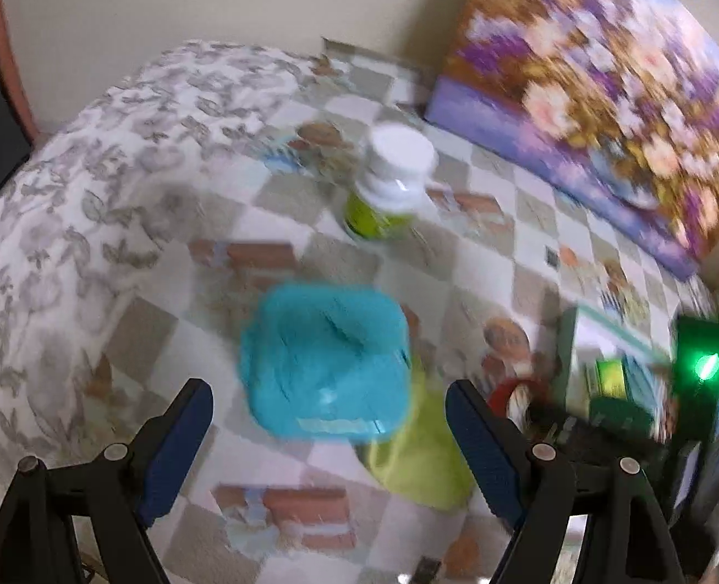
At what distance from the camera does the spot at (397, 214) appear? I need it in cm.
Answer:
25.3 centimetres
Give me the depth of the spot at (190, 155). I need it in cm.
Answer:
31.4 centimetres
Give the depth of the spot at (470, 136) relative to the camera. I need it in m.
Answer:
0.411 metres
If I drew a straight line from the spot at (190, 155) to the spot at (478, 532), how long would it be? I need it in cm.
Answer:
45.5 centimetres
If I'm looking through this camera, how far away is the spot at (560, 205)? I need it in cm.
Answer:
40.0 centimetres
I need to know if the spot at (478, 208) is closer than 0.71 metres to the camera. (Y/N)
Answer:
Y
